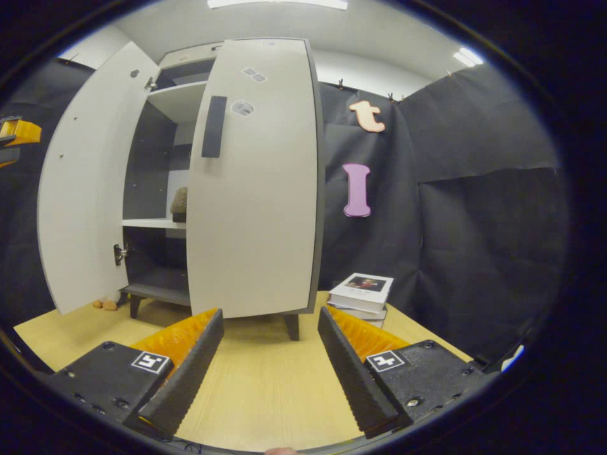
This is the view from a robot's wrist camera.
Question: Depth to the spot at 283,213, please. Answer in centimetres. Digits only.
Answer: 39.6

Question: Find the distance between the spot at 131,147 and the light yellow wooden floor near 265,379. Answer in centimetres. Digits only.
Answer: 70.8

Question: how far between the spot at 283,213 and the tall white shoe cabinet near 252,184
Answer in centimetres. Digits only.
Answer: 8.8

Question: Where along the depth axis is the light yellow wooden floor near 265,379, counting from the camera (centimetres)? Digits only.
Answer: 27.4

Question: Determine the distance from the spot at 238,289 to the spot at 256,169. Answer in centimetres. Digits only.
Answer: 27.1

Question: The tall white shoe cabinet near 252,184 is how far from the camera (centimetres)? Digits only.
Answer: 36.8

